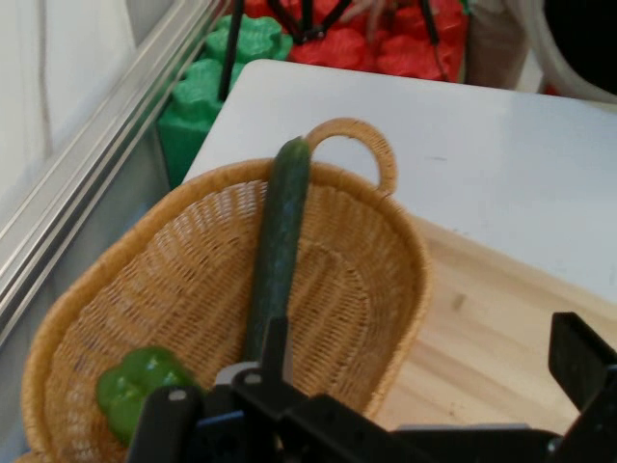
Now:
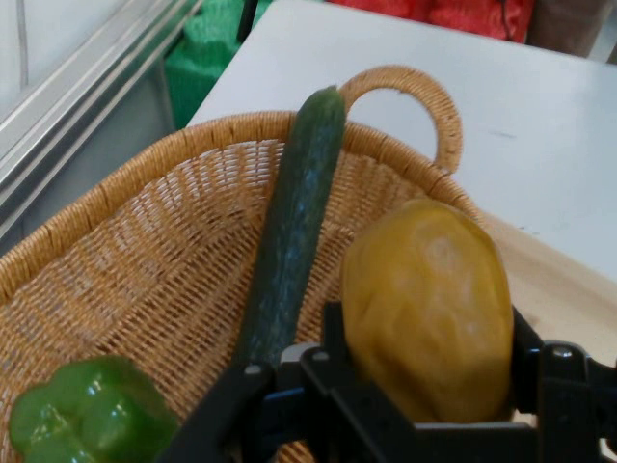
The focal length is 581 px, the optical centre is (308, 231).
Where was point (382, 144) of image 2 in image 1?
[339, 176]
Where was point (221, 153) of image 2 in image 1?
[218, 195]
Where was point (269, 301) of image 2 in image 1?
[265, 299]
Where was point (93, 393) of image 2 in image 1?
[151, 368]
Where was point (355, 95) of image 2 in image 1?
[316, 142]
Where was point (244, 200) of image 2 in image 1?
[238, 229]
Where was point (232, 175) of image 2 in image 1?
[228, 210]
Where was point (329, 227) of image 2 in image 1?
[305, 243]
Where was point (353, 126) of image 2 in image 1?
[317, 165]
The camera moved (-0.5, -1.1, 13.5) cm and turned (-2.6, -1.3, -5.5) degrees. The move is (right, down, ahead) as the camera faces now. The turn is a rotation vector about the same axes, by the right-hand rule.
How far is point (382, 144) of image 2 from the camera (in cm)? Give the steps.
Same point in image 1: (339, 176)
Lens distortion: small
Corrected for the turn = (339, 176) rotated by (2.6, 1.3, 5.5) degrees = (359, 153)
Shift in x = 359 - 382 = -23 px
Pixels from centre = 359 - 308 = 51 px
Depth = (focal length · move right - pixels from centre · move ahead) / shift = (581 · (-0.5) - 51 · 13.5) / (-23) = (-290.5 - 688.5) / (-23) = -979 / (-23) = 42.6 cm
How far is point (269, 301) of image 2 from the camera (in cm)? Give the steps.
Same point in image 1: (265, 299)
Lens distortion: small
Corrected for the turn = (265, 299) rotated by (2.6, 1.3, 5.5) degrees = (273, 269)
Shift in y = 269 - 301 = -32 px
Pixels from centre = 269 - 231 = 38 px
Depth = (focal length · move down - pixels from centre · move ahead) / shift = (581 · (-1.1) - 38 · 13.5) / (-32) = (-639.1 - 513) / (-32) = -1152.1 / (-32) = 36.0 cm
